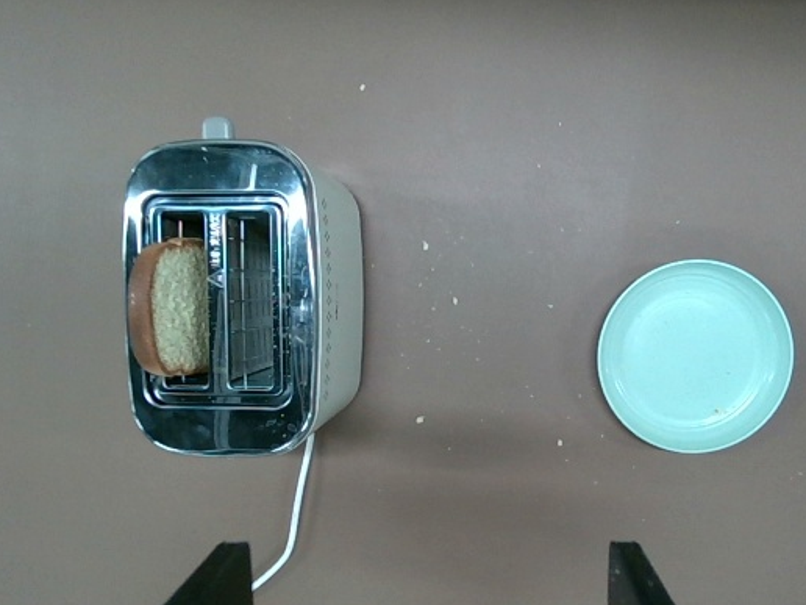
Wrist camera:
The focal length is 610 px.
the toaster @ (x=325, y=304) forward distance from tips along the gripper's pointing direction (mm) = 332
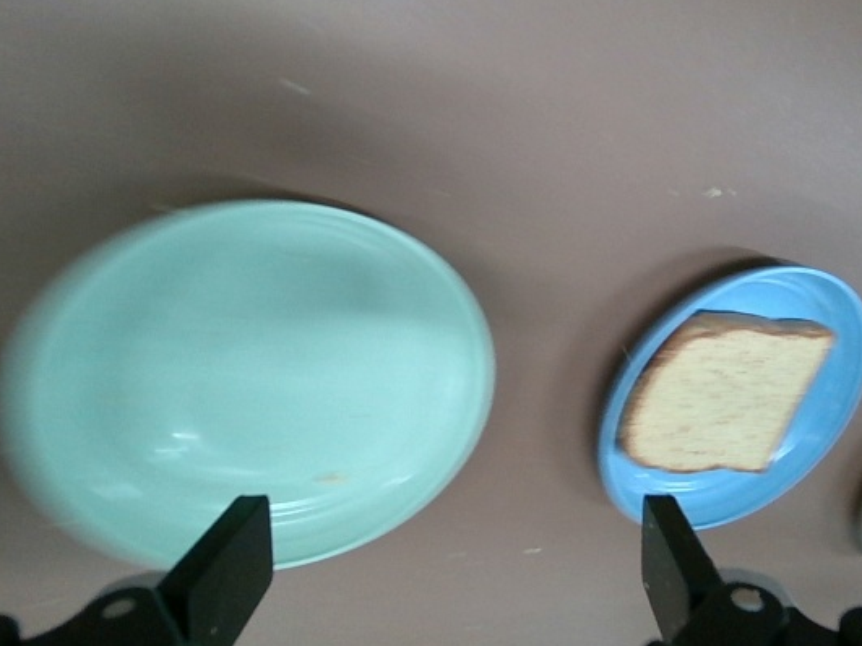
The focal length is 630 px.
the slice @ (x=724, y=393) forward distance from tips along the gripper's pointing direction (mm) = 215
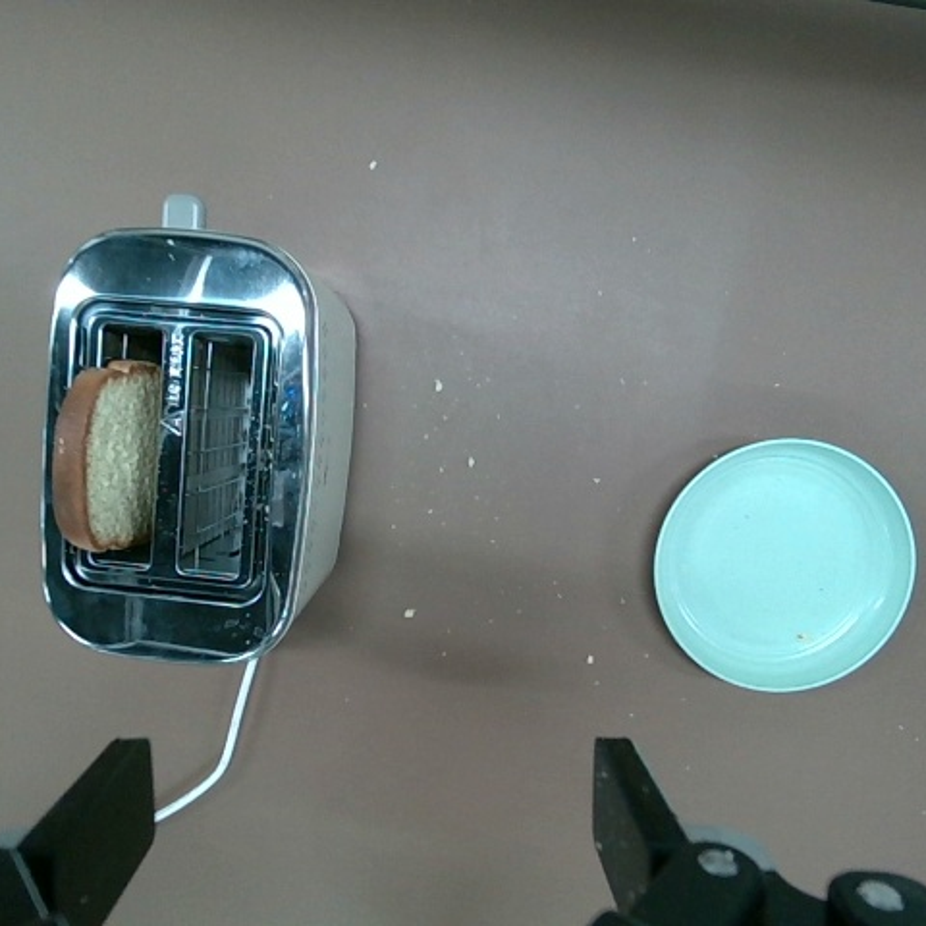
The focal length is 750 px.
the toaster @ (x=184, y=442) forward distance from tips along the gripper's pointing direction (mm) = 263
